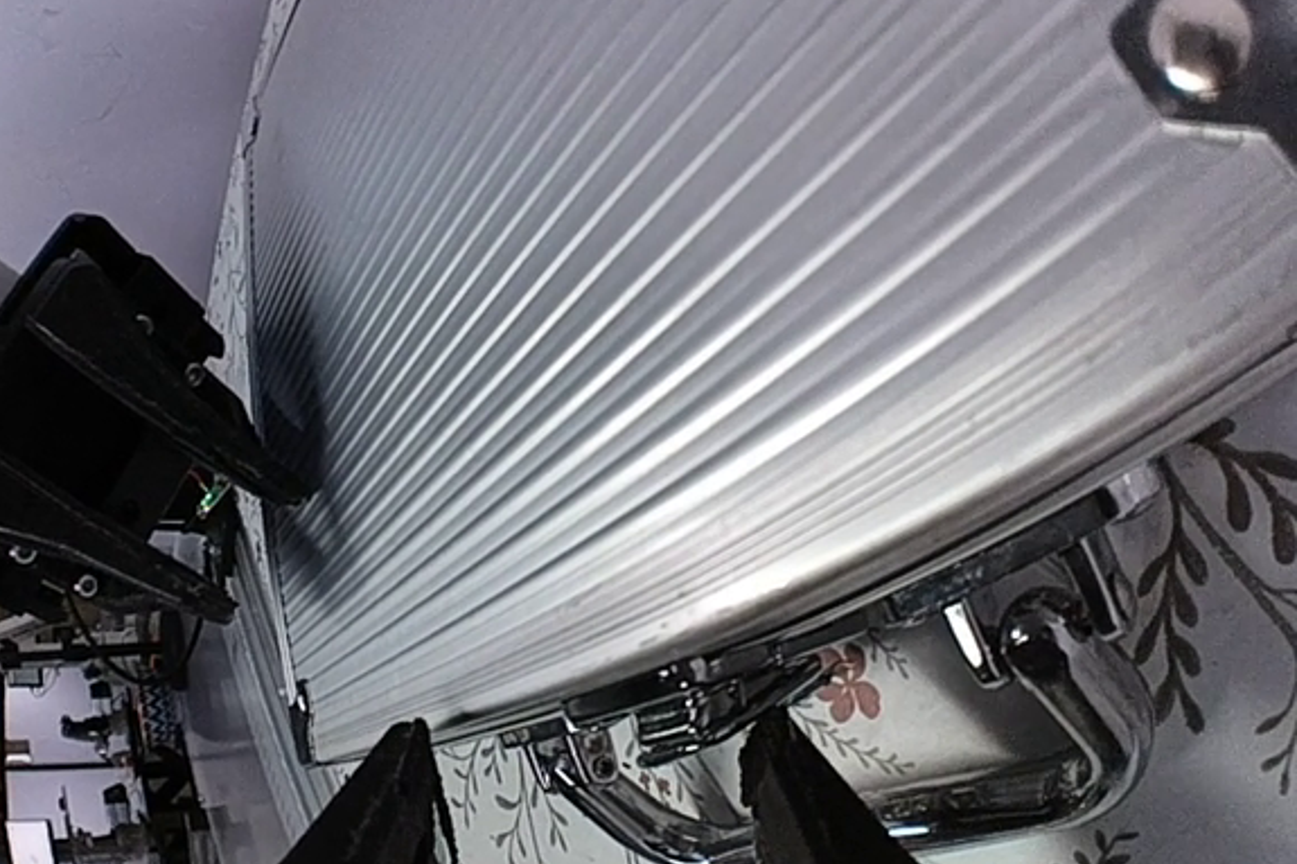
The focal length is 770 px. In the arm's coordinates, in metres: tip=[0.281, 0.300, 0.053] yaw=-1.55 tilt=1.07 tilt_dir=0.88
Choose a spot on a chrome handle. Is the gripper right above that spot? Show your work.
Chrome handle: at (1088, 686)
Where the gripper would land: (644, 740)
Gap right in the picture ≈ 0.056 m
Gap up in the picture ≈ 0.011 m
Picture right, in the arm's axes = (cos(yaw), sin(yaw)) = (cos(-1.55), sin(-1.55)) = (0.021, -1.000)
Picture up, in the arm's axes = (-sin(yaw), cos(yaw)) = (1.000, 0.021)
Move = gap right * picture right + gap up * picture up = 0.056 * (0.021, -1.000) + 0.011 * (1.000, 0.021) = (0.012, -0.056) m
Goal = tip + move = (0.281, 0.300) + (0.012, -0.056) = (0.293, 0.244) m
Length of the move = sqrt(0.012^2 + (-0.056)^2) = 0.057 m
Lined up (within 0.02 m)? 0.057 >= 0.02, so no
